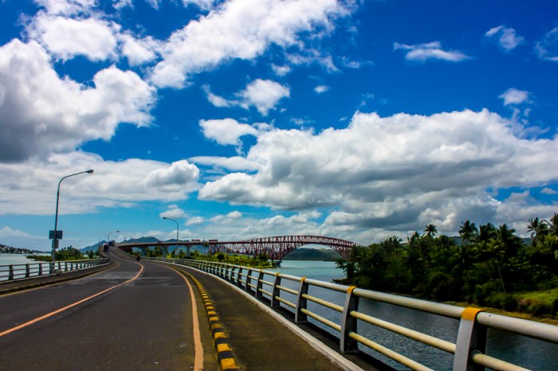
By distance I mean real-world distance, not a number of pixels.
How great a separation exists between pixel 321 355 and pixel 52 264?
29581 millimetres

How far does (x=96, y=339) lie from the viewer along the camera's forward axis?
8.45m

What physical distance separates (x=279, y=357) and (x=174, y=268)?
46.7m

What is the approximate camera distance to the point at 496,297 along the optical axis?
73250mm

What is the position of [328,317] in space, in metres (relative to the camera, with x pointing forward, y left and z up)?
(47.31, -5.38, -14.49)

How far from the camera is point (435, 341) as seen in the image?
14.8 ft

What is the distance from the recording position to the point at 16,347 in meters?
7.56

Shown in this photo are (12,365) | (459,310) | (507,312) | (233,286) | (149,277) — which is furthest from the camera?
(507,312)

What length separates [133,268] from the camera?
50.6 metres

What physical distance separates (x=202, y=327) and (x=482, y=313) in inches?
301

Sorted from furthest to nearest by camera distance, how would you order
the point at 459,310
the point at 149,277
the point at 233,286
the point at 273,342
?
the point at 149,277, the point at 233,286, the point at 273,342, the point at 459,310

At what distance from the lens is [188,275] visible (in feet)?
115

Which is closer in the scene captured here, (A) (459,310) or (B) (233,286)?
(A) (459,310)

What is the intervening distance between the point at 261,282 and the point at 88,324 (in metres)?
6.36

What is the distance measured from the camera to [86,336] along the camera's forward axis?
8.74m

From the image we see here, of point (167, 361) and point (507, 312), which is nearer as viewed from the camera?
point (167, 361)

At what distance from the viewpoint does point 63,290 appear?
20.0 metres

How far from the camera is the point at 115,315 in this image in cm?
1187

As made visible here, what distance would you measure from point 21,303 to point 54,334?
280 inches

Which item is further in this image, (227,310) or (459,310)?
(227,310)

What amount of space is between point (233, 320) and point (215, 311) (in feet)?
5.71

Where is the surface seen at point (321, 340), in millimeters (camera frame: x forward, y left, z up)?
(7773, -769, -2798)

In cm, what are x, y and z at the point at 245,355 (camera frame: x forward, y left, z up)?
(703, 54, -278)
